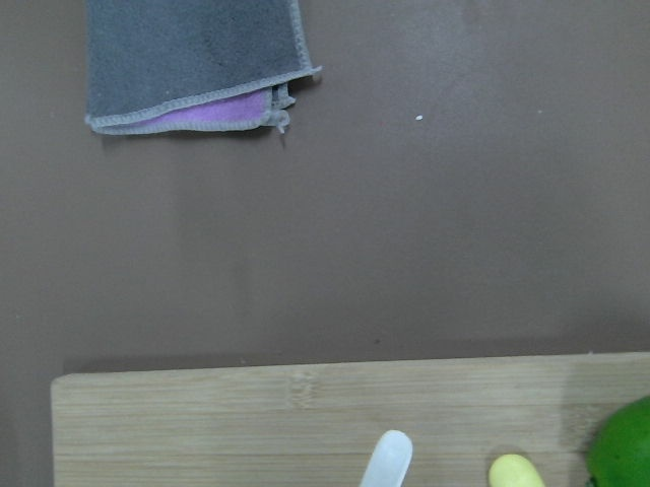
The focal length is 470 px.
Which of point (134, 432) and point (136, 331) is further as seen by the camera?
point (136, 331)

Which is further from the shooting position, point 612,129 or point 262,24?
point 262,24

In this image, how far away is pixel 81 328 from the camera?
0.28m

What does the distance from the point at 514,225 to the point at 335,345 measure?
0.11m

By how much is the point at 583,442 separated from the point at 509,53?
0.20 m

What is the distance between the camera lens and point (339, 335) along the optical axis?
255mm

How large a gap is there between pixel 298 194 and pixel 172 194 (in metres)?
0.07

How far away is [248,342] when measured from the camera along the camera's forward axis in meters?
0.26

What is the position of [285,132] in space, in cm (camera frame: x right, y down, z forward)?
(-2.3, -6.2, 26.6)

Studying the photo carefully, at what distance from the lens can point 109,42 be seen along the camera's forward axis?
272mm

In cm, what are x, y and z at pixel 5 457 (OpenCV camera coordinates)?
(-19.2, 12.9, 28.0)

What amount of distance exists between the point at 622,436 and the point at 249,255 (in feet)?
0.63

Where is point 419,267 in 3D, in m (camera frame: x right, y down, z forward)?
(0.050, 0.014, 0.251)

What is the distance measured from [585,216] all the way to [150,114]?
24.2 cm

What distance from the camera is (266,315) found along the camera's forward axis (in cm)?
26.2

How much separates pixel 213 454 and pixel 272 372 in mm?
52

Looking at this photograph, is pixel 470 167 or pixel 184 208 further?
pixel 184 208

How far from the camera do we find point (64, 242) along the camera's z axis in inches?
11.13

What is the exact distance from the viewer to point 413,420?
0.23m

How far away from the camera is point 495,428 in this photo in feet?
0.73

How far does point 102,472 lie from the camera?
25.0 cm
